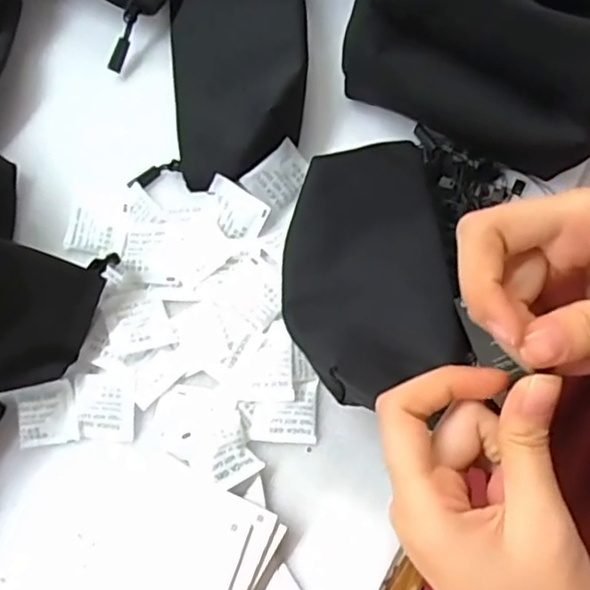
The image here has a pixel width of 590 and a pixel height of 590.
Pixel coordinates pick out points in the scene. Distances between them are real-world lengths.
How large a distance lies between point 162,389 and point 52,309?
8.4 cm

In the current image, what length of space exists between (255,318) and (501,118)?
198 millimetres

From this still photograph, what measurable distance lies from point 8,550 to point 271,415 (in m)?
0.188

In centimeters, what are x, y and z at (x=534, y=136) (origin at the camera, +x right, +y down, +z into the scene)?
(14.7, -9.7, 37.2)

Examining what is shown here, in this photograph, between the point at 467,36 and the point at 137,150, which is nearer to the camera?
the point at 467,36

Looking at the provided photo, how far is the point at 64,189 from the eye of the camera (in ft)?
1.381

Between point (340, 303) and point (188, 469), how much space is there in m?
0.142

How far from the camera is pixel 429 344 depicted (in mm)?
326

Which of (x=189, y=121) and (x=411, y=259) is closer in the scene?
(x=411, y=259)

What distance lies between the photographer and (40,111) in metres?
0.433

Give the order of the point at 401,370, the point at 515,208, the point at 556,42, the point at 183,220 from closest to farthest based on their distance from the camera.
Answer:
the point at 515,208 < the point at 401,370 < the point at 556,42 < the point at 183,220

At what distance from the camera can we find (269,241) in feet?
1.313

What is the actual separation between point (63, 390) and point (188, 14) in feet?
0.894

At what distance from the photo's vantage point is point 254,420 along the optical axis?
384 millimetres

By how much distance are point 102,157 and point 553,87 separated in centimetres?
29.7

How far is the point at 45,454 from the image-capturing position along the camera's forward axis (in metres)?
0.390

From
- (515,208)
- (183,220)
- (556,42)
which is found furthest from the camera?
(183,220)

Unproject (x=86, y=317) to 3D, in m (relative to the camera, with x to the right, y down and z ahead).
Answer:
(-0.132, 0.014, 0.381)

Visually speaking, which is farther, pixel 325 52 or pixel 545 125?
pixel 325 52

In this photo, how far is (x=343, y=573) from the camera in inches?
14.66

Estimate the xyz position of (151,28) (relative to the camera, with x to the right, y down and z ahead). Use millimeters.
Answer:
(-103, -193, 437)

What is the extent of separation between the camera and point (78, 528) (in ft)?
1.258

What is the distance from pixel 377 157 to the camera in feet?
1.269
